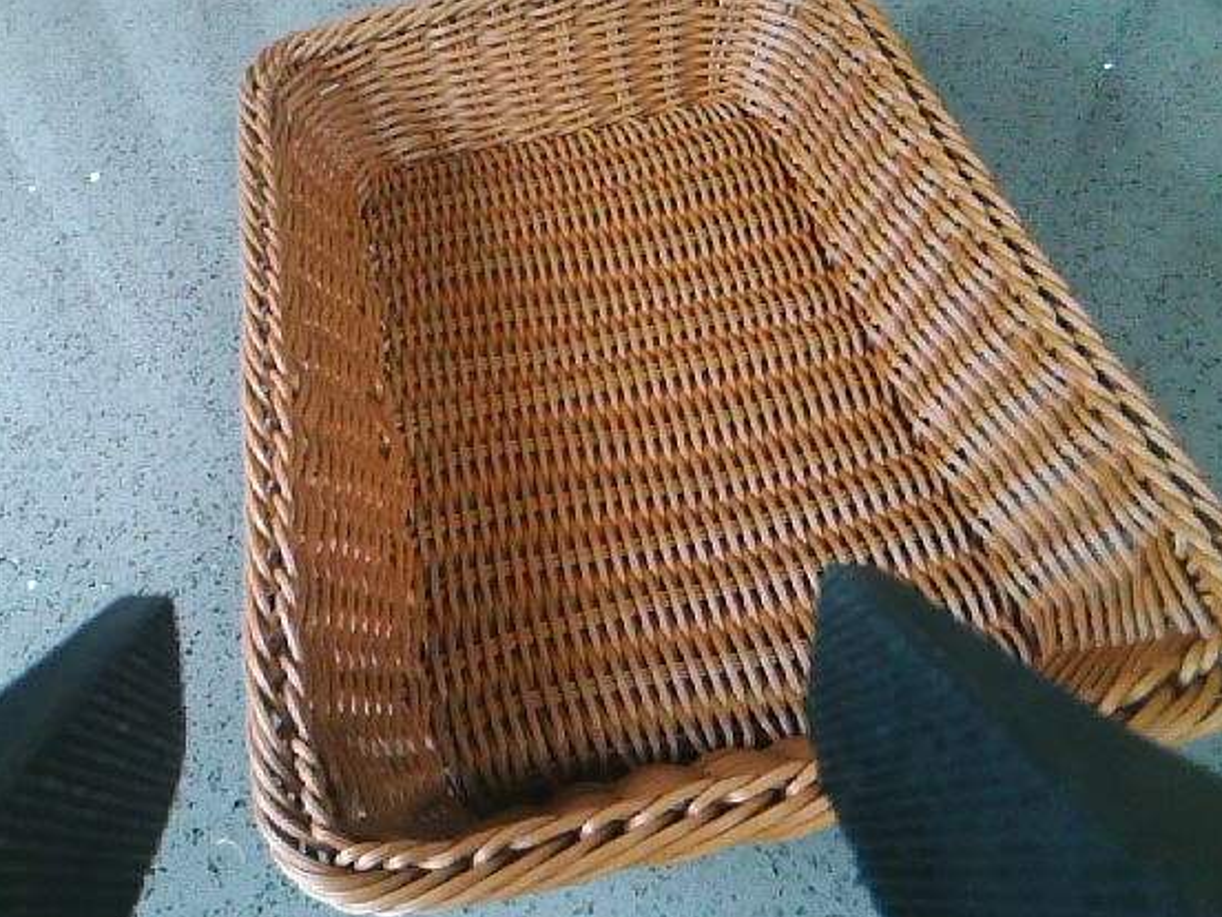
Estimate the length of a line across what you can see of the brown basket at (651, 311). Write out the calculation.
Actual size ≈ 23.6 cm
Edge pixels: (249, 494), (1085, 316)
Size in the image = √((1085 − 249)² + (494 − 316)²) = 855 px
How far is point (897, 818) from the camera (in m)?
0.09
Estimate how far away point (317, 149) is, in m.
0.43
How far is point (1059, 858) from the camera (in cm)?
7.1
